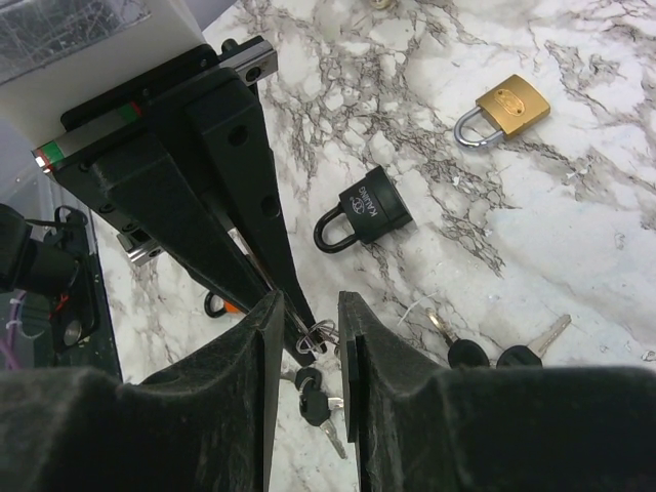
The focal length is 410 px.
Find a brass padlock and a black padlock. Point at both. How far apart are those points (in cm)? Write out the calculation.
Brass padlock: pixel (514, 107), depth ≈ 33.2 cm
Black padlock: pixel (374, 209), depth ≈ 34.2 cm
Gap across the image ≈ 14.2 cm
Depth gap = 34.2 − 33.2 = 1.0 cm
Distance = √(gap across the image² + depth gap²) = √(14.2² + 1.0²) = 14.2 cm
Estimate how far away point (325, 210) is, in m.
0.40
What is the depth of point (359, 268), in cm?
35.9
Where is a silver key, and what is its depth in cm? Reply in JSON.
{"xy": [329, 429], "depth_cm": 32.1}
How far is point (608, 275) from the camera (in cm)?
27.7
